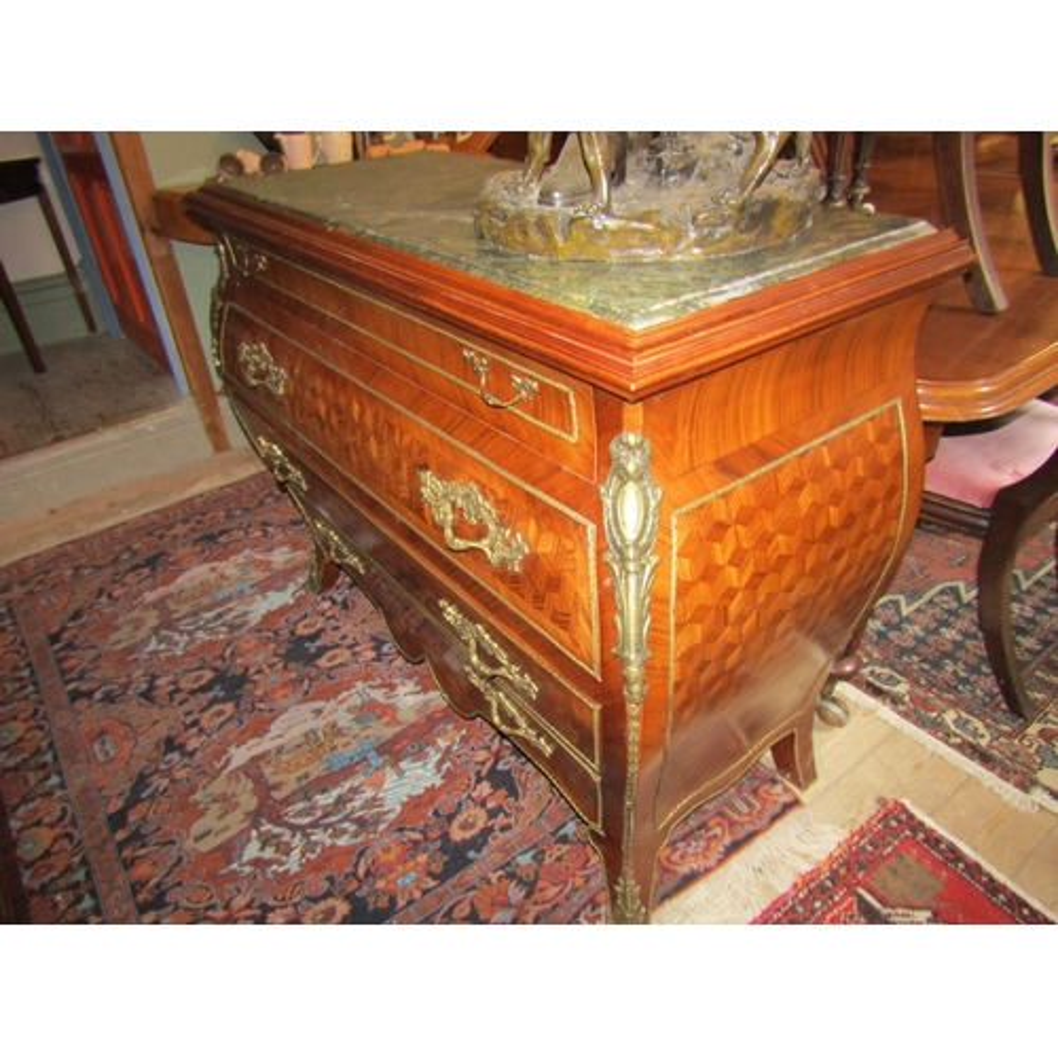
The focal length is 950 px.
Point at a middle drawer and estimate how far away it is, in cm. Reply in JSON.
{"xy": [439, 481], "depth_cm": 159.4}
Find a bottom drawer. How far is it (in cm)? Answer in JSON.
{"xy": [447, 633], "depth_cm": 182.7}
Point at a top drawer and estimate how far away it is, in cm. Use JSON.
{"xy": [426, 356], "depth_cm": 154.7}
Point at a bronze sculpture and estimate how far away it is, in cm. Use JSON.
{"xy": [652, 195], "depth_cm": 142.2}
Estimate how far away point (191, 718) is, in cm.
246.1
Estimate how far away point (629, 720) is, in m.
1.386
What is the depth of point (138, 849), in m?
2.114
